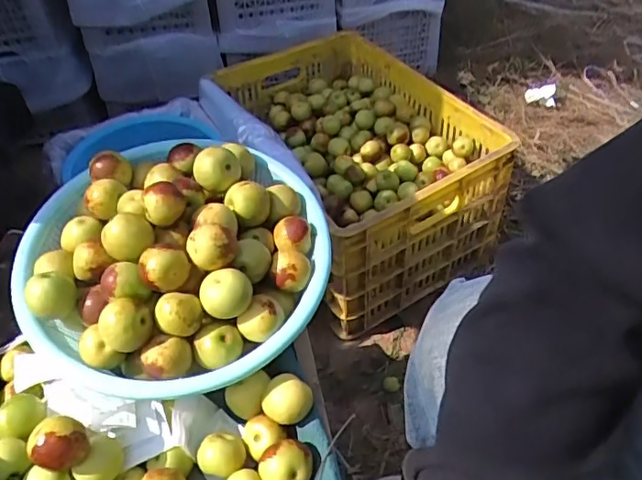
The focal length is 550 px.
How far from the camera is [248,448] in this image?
448mm

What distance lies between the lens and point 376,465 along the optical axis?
2.636 ft

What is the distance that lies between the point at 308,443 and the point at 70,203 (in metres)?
0.311

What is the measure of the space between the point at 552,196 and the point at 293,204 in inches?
9.69

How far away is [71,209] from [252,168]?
0.576ft

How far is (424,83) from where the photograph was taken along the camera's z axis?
1.087 meters

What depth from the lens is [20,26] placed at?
1.176m

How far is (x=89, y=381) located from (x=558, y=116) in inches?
52.19

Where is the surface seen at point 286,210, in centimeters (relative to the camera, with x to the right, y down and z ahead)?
(-3.2, -2.8, 51.3)

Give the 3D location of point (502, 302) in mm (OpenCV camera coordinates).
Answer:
(107, 37, 324)

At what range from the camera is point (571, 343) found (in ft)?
0.956

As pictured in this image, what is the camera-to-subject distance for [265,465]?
421 millimetres

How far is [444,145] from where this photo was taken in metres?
1.010

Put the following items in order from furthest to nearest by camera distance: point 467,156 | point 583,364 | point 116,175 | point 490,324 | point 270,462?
point 467,156 → point 116,175 → point 270,462 → point 490,324 → point 583,364

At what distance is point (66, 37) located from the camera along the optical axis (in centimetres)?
120.7

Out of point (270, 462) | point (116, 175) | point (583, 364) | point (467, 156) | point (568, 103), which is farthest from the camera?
point (568, 103)

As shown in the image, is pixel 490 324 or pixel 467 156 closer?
pixel 490 324

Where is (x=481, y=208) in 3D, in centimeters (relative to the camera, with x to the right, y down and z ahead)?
(27.4, -5.4, 94.1)

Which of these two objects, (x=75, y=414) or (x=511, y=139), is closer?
(x=75, y=414)

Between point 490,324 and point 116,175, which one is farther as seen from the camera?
point 116,175

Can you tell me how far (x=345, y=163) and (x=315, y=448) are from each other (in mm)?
646

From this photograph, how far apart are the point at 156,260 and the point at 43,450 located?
5.94 inches

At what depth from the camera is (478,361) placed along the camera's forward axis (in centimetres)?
32.3
